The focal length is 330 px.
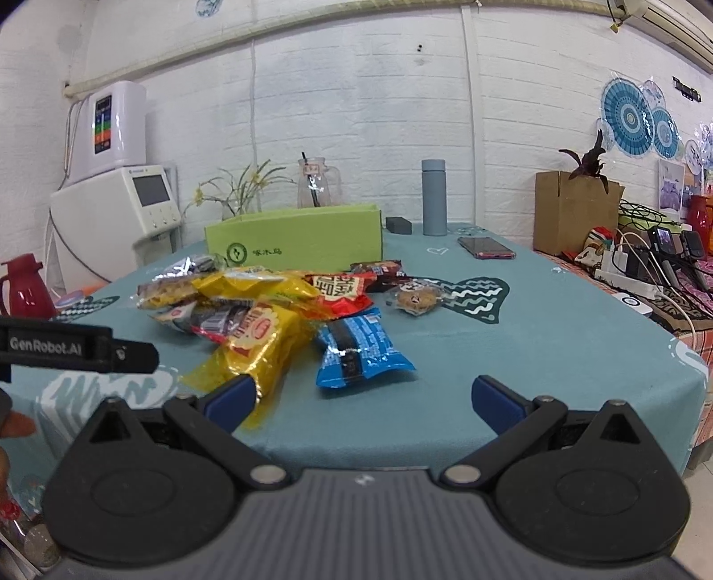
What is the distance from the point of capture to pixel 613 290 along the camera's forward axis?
0.587m

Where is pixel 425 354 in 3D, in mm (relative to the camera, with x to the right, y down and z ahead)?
(48, 47, 268)

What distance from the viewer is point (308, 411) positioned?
20.6 cm

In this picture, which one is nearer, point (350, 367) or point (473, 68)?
point (350, 367)

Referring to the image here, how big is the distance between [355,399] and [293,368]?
6.4cm

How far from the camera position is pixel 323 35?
0.788 meters

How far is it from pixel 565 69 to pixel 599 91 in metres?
0.162

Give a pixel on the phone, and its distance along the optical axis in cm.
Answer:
(486, 248), 59.7 cm

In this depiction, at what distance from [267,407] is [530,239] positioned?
41.00 inches

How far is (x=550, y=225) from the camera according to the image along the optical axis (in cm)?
88.9

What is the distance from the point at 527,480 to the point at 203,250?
0.891 meters

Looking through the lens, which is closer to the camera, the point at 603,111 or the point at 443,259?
the point at 443,259

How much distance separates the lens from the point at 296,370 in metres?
0.253

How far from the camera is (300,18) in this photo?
0.733 meters

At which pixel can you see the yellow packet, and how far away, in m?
[259,344], 0.214 m

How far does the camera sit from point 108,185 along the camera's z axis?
2.294ft

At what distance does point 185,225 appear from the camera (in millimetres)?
988

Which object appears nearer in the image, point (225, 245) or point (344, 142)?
point (225, 245)

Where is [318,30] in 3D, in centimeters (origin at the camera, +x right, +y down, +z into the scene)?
(-15.5, -83.4, 78.1)
